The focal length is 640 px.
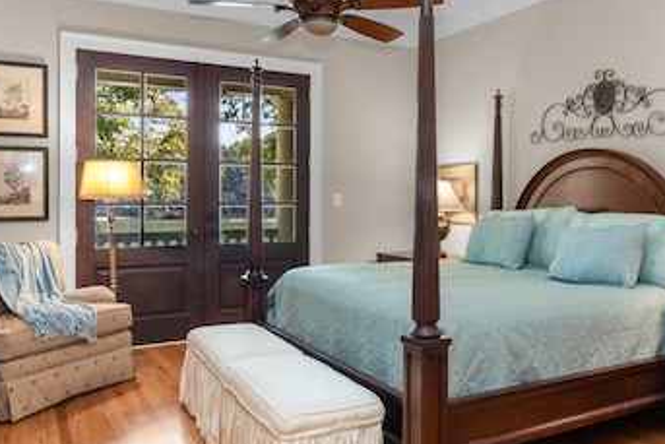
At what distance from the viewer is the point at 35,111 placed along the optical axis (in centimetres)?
469

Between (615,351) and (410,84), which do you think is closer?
(615,351)

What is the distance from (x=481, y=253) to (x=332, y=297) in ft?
4.98

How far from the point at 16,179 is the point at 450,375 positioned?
3.54 meters

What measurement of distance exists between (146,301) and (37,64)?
1.90 metres

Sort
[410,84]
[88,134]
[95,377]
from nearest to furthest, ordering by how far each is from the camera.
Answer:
[95,377], [88,134], [410,84]

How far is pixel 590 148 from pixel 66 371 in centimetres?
356

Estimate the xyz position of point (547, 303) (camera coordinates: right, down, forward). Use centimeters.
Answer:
(98, 37, 289)

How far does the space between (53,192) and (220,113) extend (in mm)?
1386

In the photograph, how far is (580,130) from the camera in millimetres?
4402

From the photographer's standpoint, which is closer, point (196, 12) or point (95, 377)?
point (95, 377)

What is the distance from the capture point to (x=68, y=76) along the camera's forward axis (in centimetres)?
478

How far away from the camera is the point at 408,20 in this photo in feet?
18.6

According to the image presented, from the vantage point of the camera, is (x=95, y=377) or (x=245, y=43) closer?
(x=95, y=377)

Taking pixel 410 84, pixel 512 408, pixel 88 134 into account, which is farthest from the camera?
pixel 410 84

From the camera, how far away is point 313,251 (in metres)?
5.70

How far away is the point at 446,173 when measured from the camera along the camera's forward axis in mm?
5774

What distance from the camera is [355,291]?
3.18 m

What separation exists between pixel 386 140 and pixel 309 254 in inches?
51.3

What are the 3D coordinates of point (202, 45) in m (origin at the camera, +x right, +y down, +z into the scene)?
(-1.04, -1.43, 5.23)

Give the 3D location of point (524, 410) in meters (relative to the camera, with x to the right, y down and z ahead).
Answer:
(0.80, 0.78, 2.66)

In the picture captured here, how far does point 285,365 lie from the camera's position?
2.82 meters

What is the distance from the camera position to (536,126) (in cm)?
479
